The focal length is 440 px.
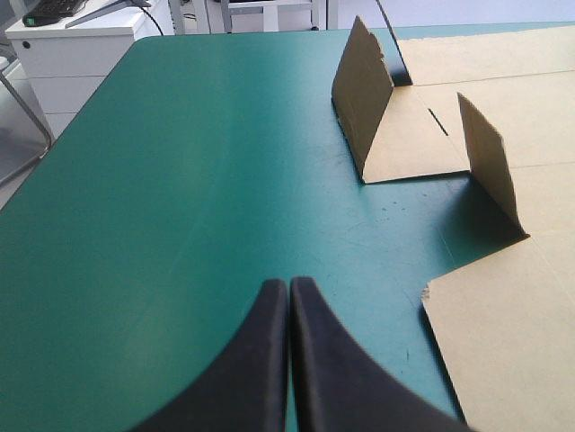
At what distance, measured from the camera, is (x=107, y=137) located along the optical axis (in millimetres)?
498

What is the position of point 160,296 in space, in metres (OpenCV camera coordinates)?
(-0.092, 0.076, 0.332)

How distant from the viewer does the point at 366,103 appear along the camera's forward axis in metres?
0.44

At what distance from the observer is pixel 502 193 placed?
1.237ft

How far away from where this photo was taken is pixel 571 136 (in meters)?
0.47

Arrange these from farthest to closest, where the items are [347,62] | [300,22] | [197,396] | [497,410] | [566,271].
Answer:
[300,22]
[347,62]
[566,271]
[497,410]
[197,396]

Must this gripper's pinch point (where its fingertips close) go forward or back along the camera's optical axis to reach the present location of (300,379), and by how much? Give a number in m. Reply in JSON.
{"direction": "back", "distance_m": 0.035}

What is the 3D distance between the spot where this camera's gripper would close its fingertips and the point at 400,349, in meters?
0.20

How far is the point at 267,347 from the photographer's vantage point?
0.270ft

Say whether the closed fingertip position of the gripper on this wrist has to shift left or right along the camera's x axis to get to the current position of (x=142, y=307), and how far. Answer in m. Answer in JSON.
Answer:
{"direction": "left", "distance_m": 0.105}

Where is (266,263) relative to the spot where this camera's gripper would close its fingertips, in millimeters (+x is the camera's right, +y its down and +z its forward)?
(-15, 23, 231)

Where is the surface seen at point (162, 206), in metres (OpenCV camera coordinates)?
(-0.111, 0.012, 0.407)

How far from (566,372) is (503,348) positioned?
37 millimetres

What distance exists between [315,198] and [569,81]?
0.38 meters

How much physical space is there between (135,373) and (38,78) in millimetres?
1349

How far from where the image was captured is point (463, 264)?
343mm

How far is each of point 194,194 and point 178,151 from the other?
3.04 inches

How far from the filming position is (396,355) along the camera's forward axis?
0.29 metres

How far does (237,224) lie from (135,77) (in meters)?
0.33

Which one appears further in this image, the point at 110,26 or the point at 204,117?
the point at 110,26

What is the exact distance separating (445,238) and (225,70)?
1.268ft

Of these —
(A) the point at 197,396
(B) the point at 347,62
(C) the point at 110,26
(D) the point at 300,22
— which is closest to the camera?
(A) the point at 197,396

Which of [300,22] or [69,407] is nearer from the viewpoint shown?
[69,407]

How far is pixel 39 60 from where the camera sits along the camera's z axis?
132.9cm

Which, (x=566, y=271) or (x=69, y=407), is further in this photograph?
(x=566, y=271)

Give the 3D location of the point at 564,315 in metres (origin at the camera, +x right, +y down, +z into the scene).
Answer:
(0.192, 0.083, 0.308)

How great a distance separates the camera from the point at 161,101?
55.5 cm
